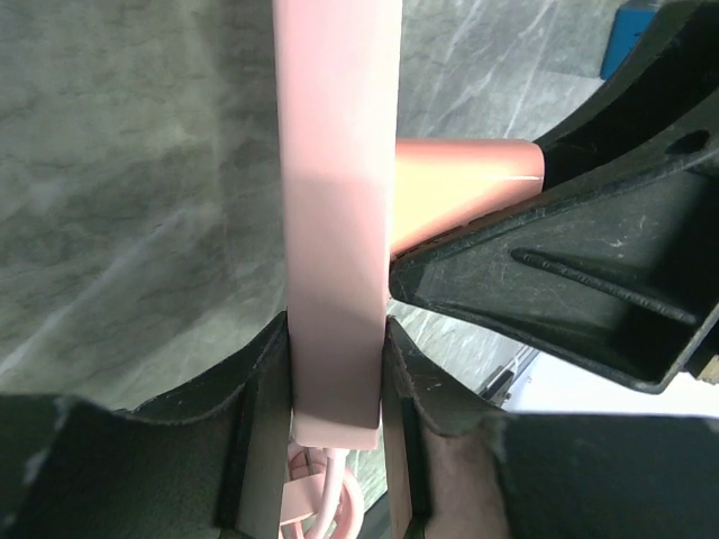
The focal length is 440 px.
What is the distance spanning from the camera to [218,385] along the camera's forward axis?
8.6cm

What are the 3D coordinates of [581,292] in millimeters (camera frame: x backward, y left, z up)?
(-120, -61, -6)

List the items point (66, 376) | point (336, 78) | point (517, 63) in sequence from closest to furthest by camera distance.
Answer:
point (336, 78)
point (66, 376)
point (517, 63)

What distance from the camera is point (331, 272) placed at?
112 mm

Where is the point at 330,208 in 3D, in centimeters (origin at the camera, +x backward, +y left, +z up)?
(-10.5, 0.6, 1.5)

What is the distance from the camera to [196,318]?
152 millimetres

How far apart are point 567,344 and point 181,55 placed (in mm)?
131

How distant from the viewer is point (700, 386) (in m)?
0.647

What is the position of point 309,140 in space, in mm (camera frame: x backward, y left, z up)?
(-99, 11, 30)

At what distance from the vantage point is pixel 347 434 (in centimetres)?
13.3

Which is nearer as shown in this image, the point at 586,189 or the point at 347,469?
the point at 586,189

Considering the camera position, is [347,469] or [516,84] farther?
[516,84]

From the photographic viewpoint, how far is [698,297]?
11.1 centimetres

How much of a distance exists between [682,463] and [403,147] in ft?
0.322

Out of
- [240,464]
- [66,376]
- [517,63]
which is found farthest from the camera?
[517,63]

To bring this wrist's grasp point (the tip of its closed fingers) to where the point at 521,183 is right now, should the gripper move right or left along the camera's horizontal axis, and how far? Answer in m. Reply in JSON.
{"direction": "right", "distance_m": 0.051}

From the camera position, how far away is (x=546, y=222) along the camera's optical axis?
11.2 cm

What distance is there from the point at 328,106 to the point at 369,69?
0.038ft

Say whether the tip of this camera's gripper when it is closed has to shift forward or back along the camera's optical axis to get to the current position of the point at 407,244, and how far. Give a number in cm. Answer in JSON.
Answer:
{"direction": "back", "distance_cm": 2.5}

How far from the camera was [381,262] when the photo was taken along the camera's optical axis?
111 mm

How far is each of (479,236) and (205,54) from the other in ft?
0.290

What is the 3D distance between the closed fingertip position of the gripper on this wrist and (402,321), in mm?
141

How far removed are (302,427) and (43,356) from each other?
74 millimetres

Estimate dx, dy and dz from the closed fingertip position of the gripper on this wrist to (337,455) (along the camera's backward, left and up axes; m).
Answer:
(-0.016, 0.002, -0.052)

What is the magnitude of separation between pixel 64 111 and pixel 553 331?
0.136 meters

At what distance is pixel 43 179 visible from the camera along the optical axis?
3.97 inches

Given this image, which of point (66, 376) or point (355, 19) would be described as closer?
point (355, 19)
